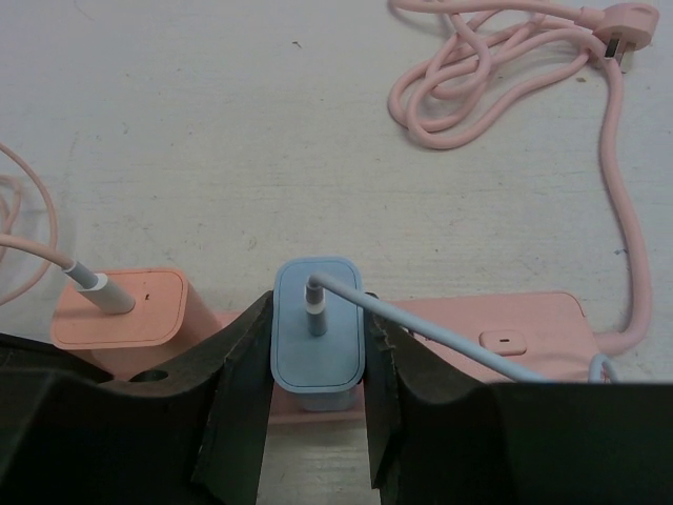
1. How far apart, point to point, are the point at (290, 405) and the point at (528, 72)?
A) 26.8 centimeters B) 13.1 centimeters C) 6.4 centimeters D) 3.1 centimeters
A
2. Which is the closer of the two, the point at (526, 281) or the point at (290, 405)?
A) the point at (526, 281) B) the point at (290, 405)
B
3. Which lies at the greater depth: the point at (293, 257) or the point at (528, 72)?
A) the point at (293, 257) B) the point at (528, 72)
B
4. Depth of the point at (293, 25) from the viewer?
A) 10.6 centimeters B) 18.2 centimeters C) 6.2 centimeters D) 31.2 centimeters
D
